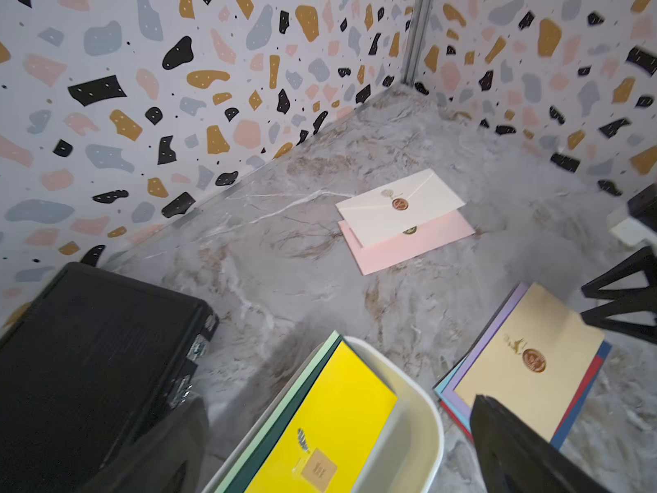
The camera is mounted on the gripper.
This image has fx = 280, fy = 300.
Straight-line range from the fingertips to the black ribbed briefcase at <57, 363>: 37 cm.
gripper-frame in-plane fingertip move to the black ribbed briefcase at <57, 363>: Left: 31 cm, then down: 14 cm.
